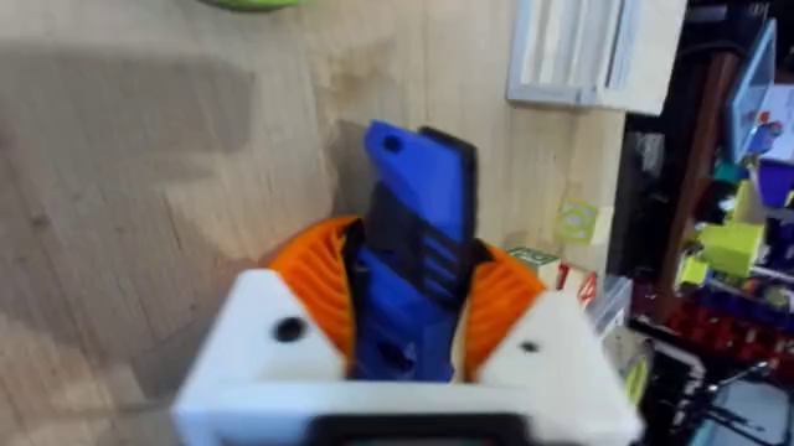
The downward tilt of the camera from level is 43 degrees.
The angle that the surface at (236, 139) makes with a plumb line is 90 degrees.
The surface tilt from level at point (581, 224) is 87 degrees.
